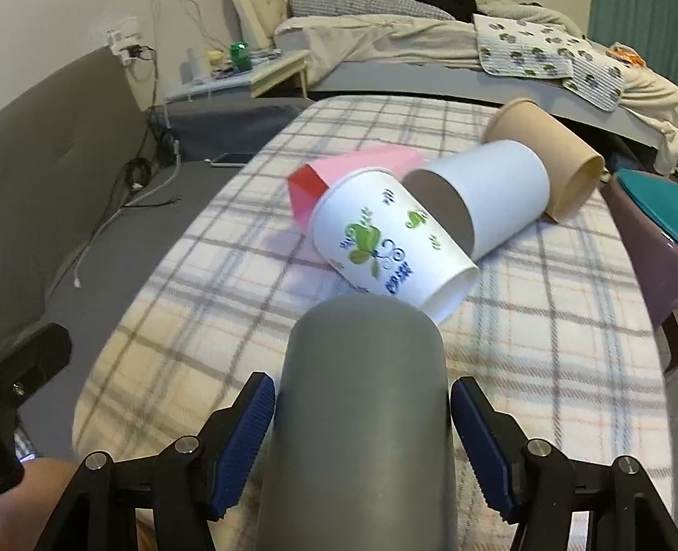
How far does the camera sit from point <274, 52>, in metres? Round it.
Approximately 1.11 m

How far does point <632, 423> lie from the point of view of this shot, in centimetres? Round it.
Approximately 12 cm

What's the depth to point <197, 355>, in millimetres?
Approximately 192 mm

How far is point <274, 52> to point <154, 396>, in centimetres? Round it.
Approximately 136 cm

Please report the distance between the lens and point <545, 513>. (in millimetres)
Approximately 45 mm

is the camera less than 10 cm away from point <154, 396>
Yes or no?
No

